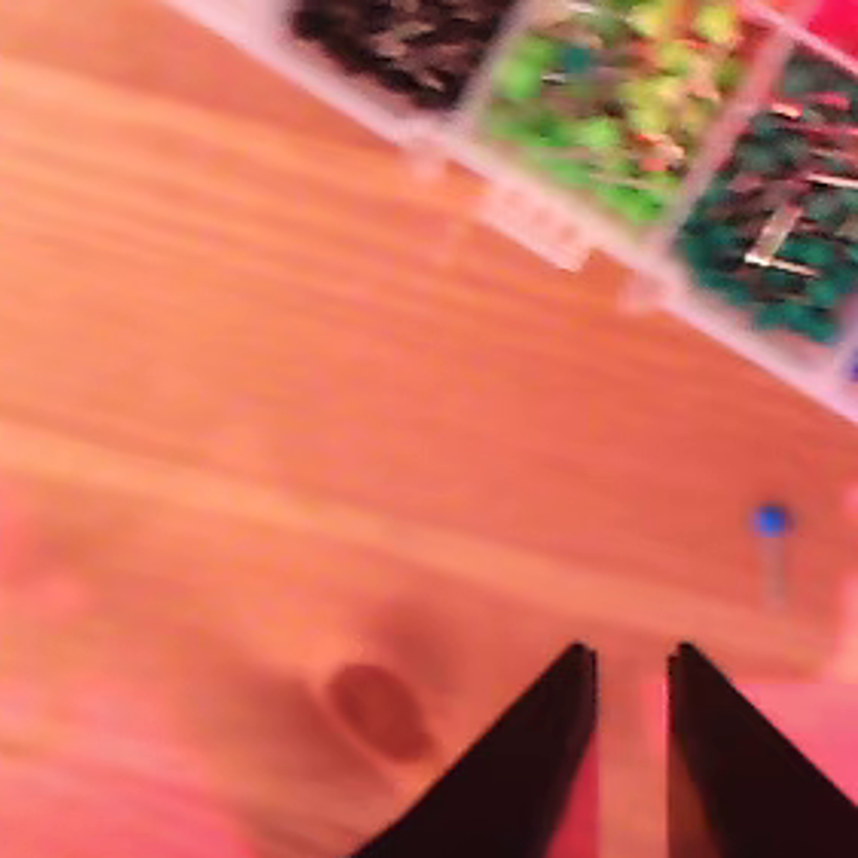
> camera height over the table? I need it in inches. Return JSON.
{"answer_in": 6.6}
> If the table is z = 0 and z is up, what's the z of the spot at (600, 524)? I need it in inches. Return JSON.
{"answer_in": 0.0}
